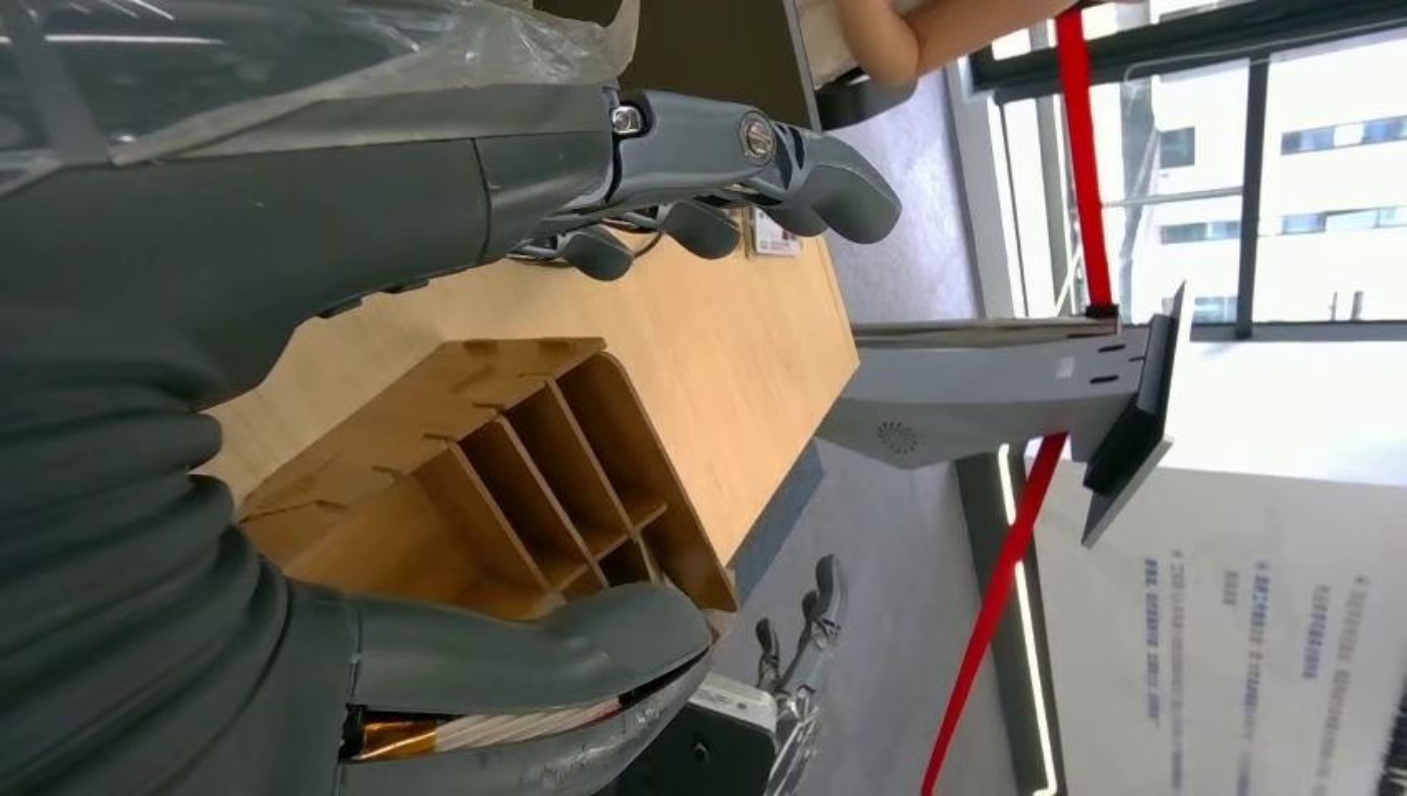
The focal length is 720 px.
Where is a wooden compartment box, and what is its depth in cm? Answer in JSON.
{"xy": [485, 498], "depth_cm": 30.2}
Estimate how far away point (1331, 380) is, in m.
2.48
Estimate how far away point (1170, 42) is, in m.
2.41
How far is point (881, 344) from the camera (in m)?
1.50
